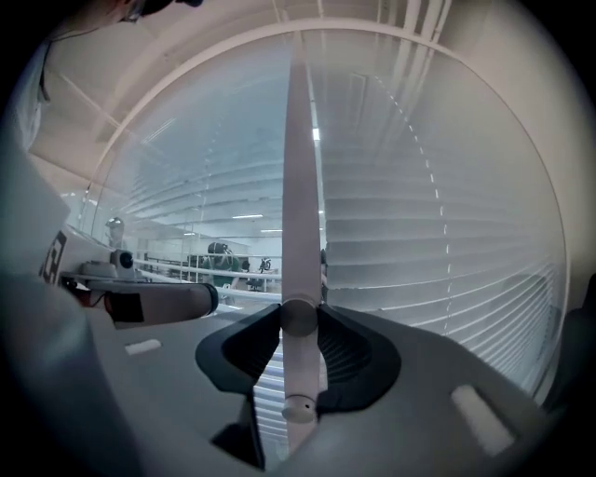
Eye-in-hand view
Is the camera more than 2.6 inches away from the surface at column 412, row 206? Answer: Yes.
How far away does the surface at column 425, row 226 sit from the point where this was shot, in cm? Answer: 13.3 centimeters.
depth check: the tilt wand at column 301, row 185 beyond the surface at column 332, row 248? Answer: No.
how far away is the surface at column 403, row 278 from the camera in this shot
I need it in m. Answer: 0.127 meters.
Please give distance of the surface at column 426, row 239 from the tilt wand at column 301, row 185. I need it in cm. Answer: 15.5 centimeters.
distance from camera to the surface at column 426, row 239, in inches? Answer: 5.1 inches.
